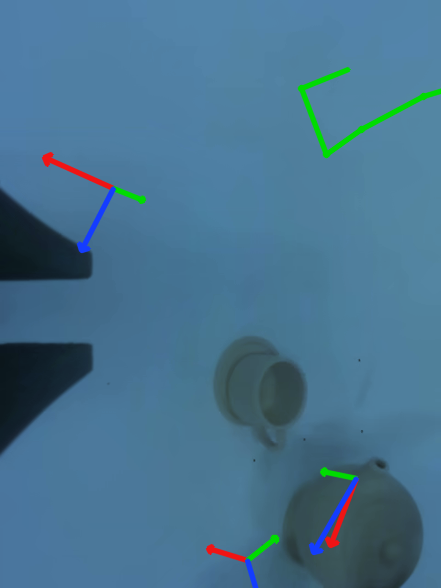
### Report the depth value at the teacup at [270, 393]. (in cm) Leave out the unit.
37.5

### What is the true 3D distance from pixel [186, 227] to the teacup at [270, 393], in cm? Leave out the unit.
15.2

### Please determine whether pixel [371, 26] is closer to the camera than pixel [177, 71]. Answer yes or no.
no

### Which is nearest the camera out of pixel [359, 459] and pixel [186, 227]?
pixel [186, 227]

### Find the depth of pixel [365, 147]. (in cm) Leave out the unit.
47.5

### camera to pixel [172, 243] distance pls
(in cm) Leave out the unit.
34.9

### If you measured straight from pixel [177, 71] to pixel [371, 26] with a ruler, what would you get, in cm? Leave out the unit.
25.5

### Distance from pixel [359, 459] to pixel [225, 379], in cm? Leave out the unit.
18.1

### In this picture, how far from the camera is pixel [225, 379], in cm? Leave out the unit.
36.9

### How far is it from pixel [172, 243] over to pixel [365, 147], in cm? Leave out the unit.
25.0

